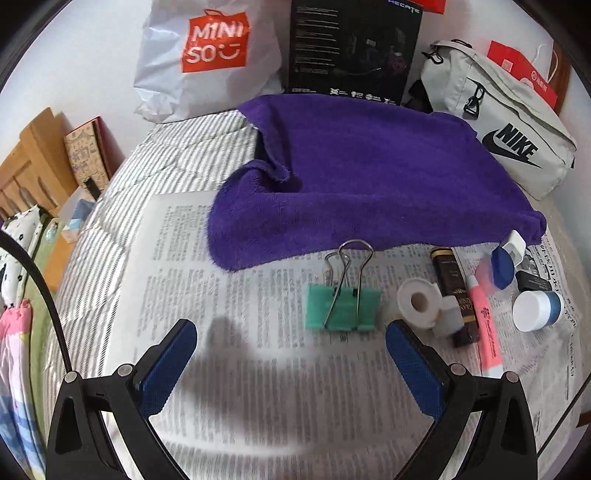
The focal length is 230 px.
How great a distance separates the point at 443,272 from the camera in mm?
142

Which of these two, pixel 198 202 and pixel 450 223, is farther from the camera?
pixel 198 202

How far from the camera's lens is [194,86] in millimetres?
225

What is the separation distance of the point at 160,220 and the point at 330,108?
0.241 m

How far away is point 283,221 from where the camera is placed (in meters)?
0.136

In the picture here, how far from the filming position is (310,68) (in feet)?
0.892

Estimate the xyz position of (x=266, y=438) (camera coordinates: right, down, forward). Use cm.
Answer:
(-1.3, 9.6, 9.1)

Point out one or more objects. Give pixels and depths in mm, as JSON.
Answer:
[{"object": "newspaper", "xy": [236, 398], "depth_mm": 103}, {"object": "purple towel", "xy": [370, 172], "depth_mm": 200}]

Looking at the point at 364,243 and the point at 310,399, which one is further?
the point at 364,243

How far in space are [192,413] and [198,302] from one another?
2.74 inches

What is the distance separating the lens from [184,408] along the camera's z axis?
3.77 inches

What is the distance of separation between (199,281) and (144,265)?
5.0 cm

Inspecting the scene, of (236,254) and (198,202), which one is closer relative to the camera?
(236,254)

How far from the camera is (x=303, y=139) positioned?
22.8 cm

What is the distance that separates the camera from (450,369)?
2.44 inches

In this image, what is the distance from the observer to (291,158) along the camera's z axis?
0.206 meters

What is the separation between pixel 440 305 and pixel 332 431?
0.093m

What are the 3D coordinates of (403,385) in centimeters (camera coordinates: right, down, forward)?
(6.5, 7.5, 10.6)
